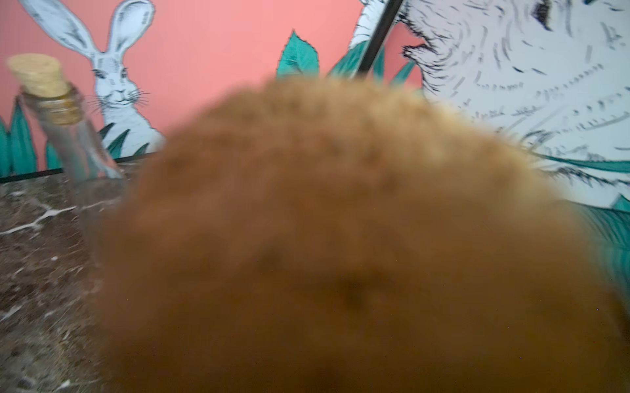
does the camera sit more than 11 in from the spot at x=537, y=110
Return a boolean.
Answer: True
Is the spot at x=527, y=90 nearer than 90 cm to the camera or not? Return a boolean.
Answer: True
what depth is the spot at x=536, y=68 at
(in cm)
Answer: About 45 cm
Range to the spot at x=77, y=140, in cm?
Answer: About 16 cm
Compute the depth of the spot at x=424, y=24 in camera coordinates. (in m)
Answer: About 0.59 m
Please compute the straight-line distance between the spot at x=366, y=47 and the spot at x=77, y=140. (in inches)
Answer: About 30 in
